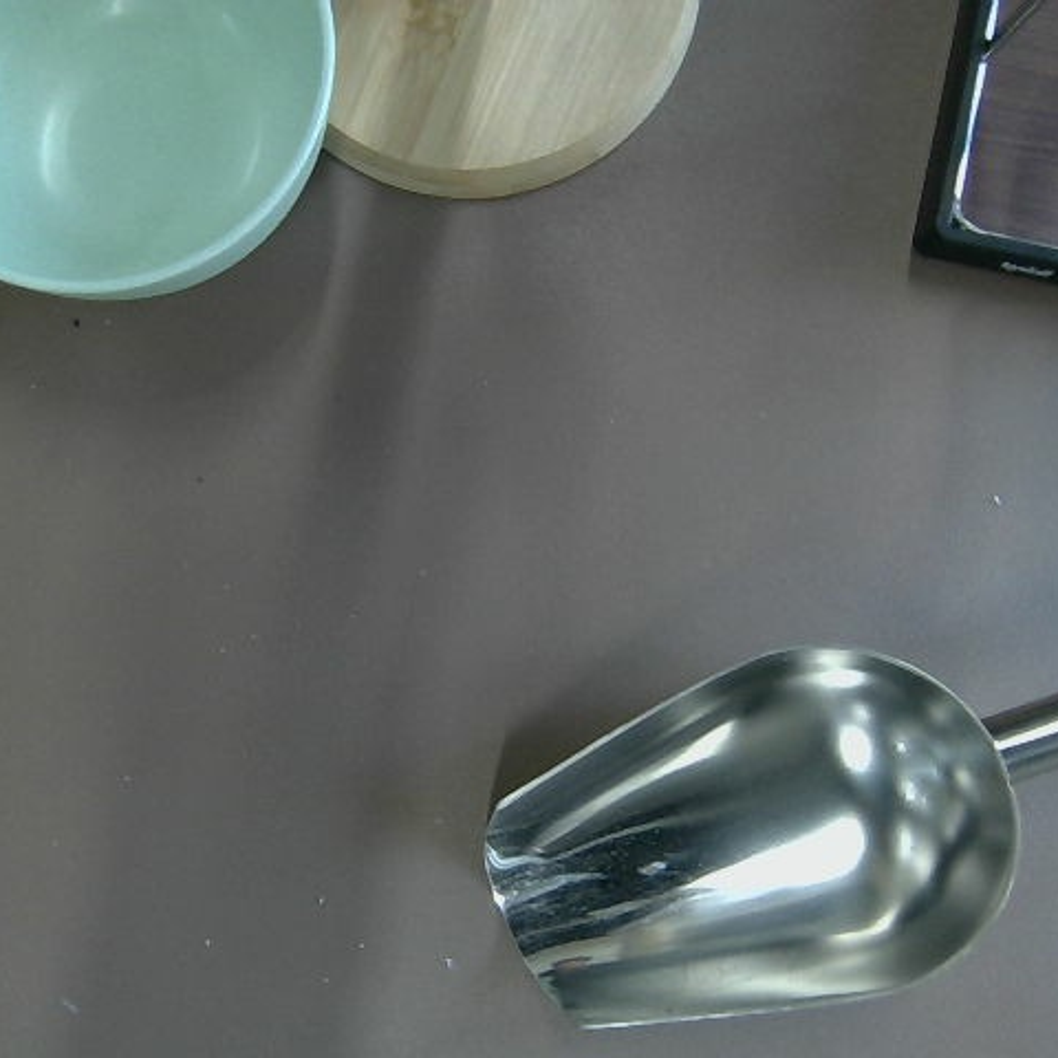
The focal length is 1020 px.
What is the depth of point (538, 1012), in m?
0.315
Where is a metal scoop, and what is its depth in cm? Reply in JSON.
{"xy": [759, 838], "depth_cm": 29.7}
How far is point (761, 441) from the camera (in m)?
0.326
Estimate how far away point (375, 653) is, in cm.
32.3
